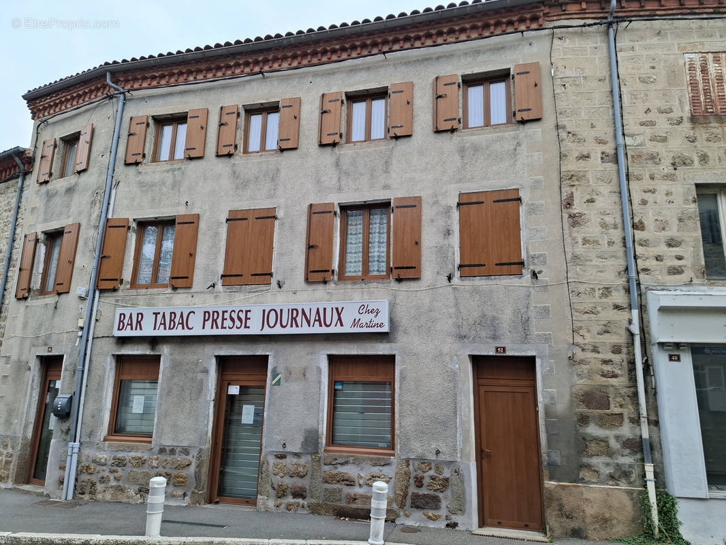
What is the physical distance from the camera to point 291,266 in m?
8.89

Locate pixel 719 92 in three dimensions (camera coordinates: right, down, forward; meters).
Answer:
(5.13, -2.58, 7.86)

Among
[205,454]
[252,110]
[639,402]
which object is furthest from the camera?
[252,110]

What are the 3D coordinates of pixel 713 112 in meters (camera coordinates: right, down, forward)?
(5.01, -2.30, 7.81)

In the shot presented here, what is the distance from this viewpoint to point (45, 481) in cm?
948

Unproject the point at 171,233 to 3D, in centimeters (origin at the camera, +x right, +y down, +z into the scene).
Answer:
(-347, -71, 991)

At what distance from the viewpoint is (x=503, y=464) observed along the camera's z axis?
748 cm

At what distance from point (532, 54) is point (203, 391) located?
24.5 ft

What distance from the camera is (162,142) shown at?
10539 mm

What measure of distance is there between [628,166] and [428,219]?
2937mm

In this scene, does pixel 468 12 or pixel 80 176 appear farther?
pixel 80 176

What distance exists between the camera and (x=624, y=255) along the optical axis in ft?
24.7

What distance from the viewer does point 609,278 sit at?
748 cm

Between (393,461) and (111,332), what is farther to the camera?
(111,332)

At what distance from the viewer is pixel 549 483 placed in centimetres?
703

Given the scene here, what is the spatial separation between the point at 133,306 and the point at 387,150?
16.8 ft

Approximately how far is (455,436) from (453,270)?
2369mm

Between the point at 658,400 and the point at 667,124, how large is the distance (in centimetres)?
389

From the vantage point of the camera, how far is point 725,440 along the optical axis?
684cm

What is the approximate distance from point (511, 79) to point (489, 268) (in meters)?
3.11

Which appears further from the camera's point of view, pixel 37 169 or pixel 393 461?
pixel 37 169

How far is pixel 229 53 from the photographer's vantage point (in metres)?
10.1

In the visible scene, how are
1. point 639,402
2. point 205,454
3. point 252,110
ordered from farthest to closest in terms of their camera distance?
point 252,110 > point 205,454 > point 639,402
